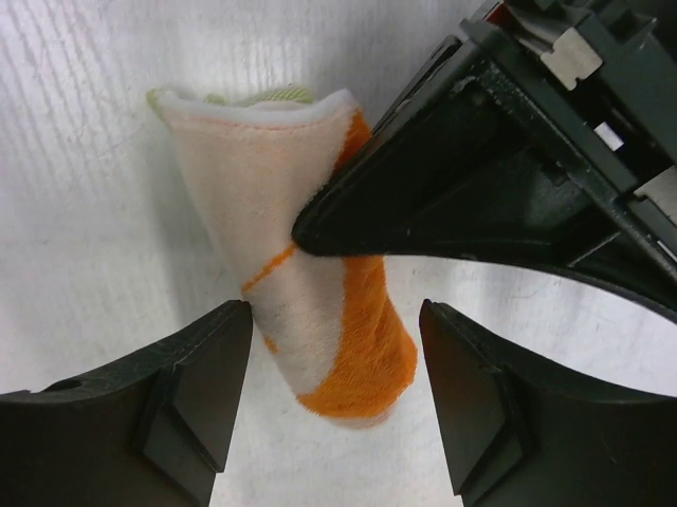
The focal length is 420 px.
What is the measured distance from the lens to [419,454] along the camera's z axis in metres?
0.263

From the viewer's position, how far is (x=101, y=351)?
0.170 meters

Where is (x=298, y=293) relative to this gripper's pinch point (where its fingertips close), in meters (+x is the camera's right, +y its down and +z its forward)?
(-0.010, -0.004, -0.002)

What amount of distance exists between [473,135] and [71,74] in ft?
0.413

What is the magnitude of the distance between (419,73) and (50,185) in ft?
0.462

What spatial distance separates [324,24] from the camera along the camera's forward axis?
0.150 m

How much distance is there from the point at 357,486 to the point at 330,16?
254 millimetres

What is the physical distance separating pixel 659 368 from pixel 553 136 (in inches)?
12.66

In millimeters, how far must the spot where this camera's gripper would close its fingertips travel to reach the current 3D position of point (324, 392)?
40

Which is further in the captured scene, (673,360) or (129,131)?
(673,360)

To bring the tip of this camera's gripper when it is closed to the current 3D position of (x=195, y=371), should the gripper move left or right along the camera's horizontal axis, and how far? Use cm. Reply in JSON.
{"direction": "left", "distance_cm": 2.9}

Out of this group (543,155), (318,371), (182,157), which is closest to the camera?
(543,155)

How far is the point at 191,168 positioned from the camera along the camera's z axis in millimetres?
131

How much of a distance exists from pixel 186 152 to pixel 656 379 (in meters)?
0.377

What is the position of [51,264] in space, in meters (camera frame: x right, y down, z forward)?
(-0.105, 0.005, 0.152)

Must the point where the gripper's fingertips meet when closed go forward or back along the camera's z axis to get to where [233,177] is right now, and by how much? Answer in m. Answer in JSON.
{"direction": "back", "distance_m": 0.023}

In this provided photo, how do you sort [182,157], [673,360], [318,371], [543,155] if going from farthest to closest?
[673,360], [318,371], [182,157], [543,155]

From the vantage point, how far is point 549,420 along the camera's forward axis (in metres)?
0.060

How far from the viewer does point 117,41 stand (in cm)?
13.3

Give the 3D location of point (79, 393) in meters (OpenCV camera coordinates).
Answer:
(-0.041, 0.023, 0.066)

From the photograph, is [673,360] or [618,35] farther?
[673,360]

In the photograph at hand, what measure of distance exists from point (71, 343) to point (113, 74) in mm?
105

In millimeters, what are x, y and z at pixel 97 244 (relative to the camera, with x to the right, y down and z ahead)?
(-89, -3, 154)

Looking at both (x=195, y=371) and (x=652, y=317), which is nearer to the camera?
(x=195, y=371)

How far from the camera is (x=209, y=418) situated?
104 millimetres

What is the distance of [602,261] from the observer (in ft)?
0.388

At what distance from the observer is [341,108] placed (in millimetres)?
125
